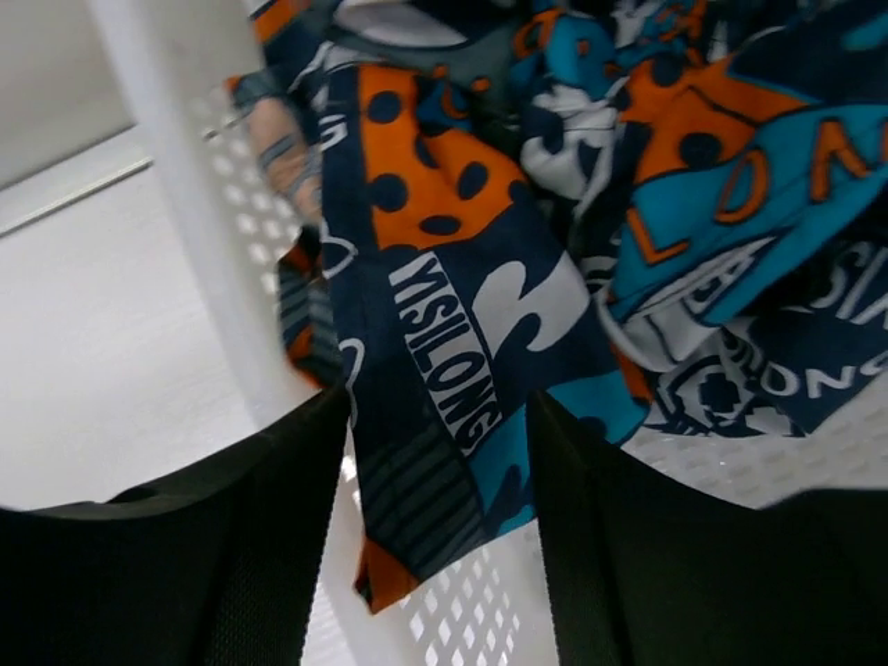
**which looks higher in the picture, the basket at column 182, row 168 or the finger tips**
the basket at column 182, row 168

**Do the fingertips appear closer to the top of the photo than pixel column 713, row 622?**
yep

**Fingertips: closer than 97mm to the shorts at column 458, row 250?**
yep

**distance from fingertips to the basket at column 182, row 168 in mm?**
about 105mm

